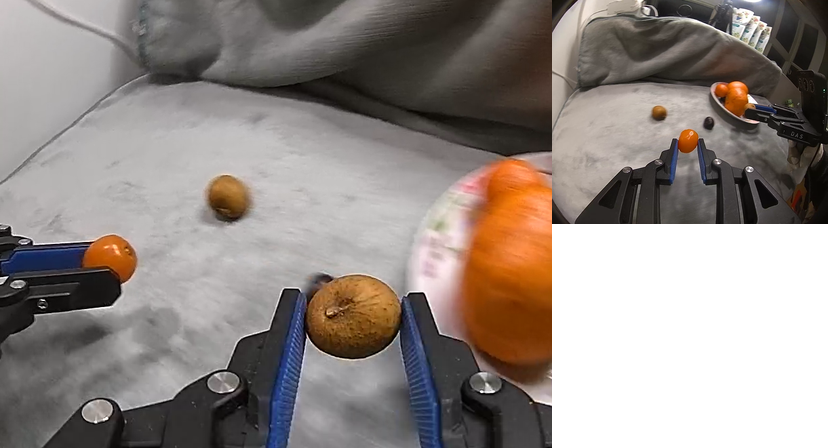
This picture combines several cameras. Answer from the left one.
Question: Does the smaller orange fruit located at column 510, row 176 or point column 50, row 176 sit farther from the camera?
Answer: point column 50, row 176

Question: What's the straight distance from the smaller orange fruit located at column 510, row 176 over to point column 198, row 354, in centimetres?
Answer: 18.0 cm

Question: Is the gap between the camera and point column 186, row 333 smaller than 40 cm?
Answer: yes

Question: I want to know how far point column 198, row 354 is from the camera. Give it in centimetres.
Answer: 21.1 cm

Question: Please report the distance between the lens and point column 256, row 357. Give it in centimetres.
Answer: 9.6 cm

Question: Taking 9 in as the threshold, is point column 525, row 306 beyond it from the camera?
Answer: no

